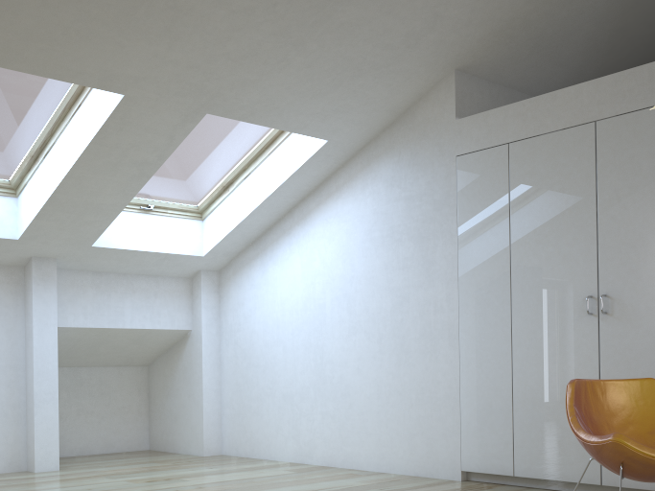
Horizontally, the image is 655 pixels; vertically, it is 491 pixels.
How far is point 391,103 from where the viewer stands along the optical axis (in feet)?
20.5

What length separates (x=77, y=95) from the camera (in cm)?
589

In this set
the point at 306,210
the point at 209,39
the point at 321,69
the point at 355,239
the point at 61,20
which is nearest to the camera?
the point at 61,20

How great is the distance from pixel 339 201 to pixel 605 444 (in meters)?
3.57

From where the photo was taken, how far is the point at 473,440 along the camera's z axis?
5.63 metres

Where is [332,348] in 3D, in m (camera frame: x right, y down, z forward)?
(0.04, 0.82, 6.79)

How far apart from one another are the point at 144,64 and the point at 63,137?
117 cm

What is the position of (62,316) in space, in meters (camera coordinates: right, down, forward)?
(-2.21, 0.60, 7.18)

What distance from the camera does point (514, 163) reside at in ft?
18.4

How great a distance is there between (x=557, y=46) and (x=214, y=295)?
12.2 feet

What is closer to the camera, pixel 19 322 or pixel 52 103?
pixel 52 103

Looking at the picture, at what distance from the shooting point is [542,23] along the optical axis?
586cm

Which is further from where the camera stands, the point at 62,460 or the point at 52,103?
the point at 62,460

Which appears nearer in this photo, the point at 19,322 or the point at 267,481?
the point at 267,481

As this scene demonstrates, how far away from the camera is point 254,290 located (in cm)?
762

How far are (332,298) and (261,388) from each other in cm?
120

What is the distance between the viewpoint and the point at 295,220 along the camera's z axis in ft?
23.8

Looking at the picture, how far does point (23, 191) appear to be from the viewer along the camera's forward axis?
659cm

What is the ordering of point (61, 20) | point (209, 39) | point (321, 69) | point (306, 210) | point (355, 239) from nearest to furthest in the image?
point (61, 20) < point (209, 39) < point (321, 69) < point (355, 239) < point (306, 210)

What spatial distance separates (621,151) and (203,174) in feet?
11.5

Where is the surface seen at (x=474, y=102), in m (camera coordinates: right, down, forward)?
(1.04, -1.00, 6.19)

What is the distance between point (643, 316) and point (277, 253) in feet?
11.4

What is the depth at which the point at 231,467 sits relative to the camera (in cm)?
677
